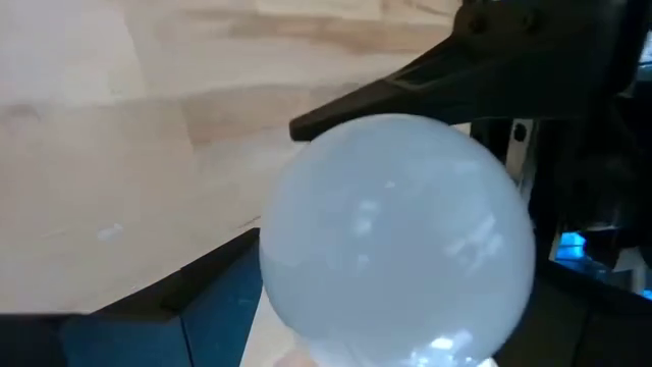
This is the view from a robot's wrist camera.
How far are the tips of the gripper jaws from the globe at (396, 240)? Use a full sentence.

From the fingertips, the distance to the globe at (396, 240) comes to 4.8 cm.

